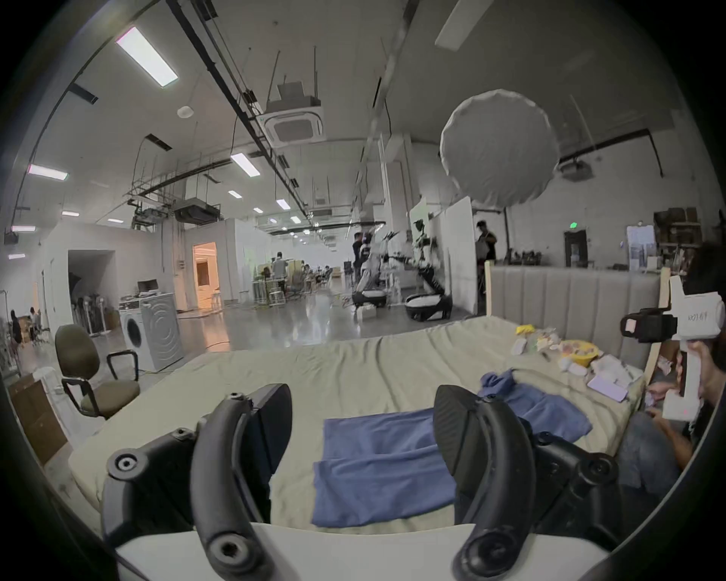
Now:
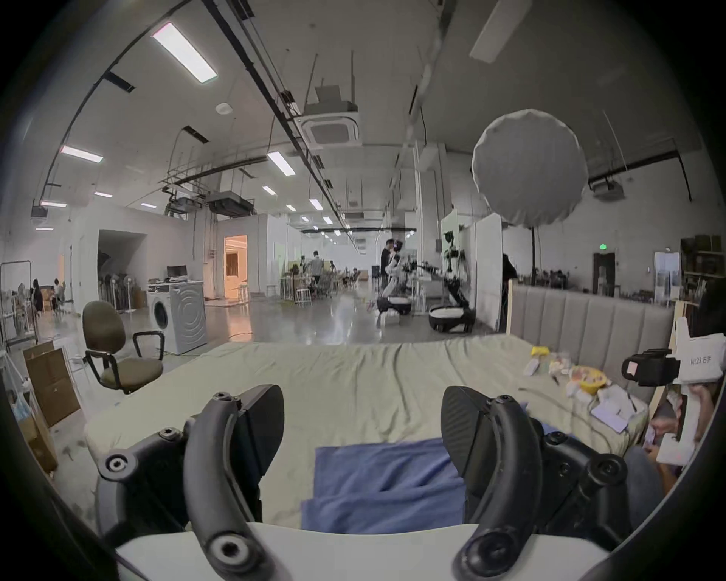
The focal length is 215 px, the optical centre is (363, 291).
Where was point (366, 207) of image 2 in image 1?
[333, 204]
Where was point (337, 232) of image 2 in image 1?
[306, 231]
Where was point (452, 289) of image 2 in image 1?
[427, 277]
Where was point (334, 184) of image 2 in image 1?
[300, 182]
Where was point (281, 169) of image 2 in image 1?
[246, 171]
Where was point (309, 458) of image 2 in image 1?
[299, 471]
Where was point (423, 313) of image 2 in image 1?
[399, 304]
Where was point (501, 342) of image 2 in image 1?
[484, 324]
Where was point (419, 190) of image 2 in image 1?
[386, 182]
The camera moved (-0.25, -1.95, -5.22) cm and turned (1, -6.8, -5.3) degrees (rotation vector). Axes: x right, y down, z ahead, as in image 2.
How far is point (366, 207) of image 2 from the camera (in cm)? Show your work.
Same point in image 1: (333, 204)
Lens distortion: small
Without the rotation = (333, 204) rotated by (-1, 6.8, 5.3) degrees = (367, 208)
Parallax in x = 367 - 366 = 1 px, too small to triangulate
Depth by eye ≈ 828.5 cm
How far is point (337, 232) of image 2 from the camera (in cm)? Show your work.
Same point in image 1: (306, 231)
Lens distortion: small
Without the rotation = (306, 231) rotated by (-1, 6.8, 5.3) degrees = (338, 233)
Parallax in x = 338 - 337 = 1 px, too small to triangulate
Depth by eye ≈ 783.5 cm
